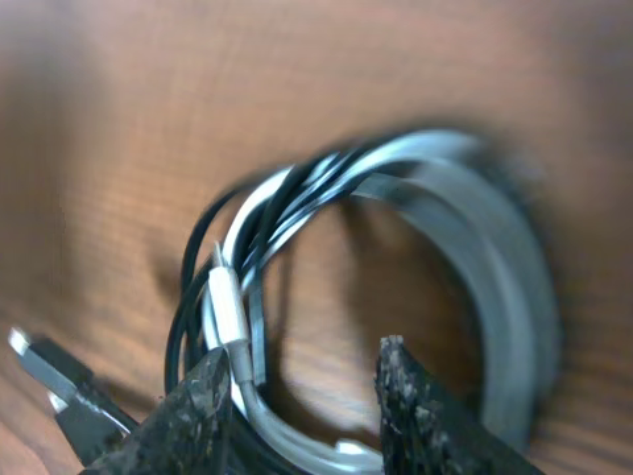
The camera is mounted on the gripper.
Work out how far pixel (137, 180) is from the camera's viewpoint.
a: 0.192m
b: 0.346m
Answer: a
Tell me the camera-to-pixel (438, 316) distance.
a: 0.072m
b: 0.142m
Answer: b
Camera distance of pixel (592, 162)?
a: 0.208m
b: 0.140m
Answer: b
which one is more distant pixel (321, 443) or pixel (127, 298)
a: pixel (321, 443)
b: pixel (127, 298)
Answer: b
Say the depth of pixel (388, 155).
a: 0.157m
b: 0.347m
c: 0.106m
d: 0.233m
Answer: a
